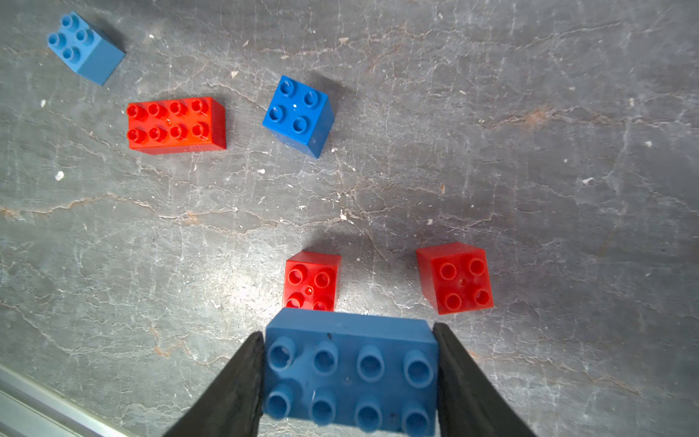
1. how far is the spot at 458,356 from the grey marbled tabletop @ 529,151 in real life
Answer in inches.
6.6 inches
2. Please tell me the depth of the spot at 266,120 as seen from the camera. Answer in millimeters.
154 millimeters
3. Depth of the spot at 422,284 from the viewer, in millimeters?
178 millimeters
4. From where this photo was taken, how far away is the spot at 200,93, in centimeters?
19.8 centimeters
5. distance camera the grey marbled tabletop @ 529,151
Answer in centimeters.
18.0 centimeters
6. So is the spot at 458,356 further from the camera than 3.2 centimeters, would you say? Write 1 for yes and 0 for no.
1
